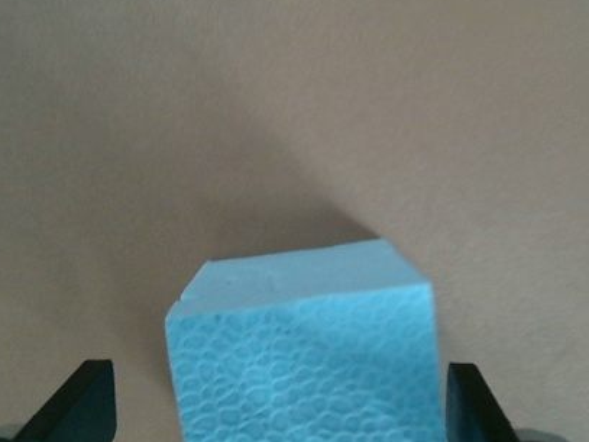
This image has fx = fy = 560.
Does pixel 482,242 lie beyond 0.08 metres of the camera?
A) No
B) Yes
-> B)
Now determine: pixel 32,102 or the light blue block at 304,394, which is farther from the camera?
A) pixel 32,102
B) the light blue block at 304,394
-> A)
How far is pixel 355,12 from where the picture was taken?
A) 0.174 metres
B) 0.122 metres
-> A)
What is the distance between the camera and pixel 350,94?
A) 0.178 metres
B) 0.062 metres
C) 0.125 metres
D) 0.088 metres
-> A)
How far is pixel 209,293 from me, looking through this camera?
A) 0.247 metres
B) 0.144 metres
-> B)
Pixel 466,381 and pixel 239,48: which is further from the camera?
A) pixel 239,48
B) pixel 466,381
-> A)
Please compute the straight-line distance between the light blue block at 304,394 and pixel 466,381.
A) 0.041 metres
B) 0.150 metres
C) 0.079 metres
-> A)
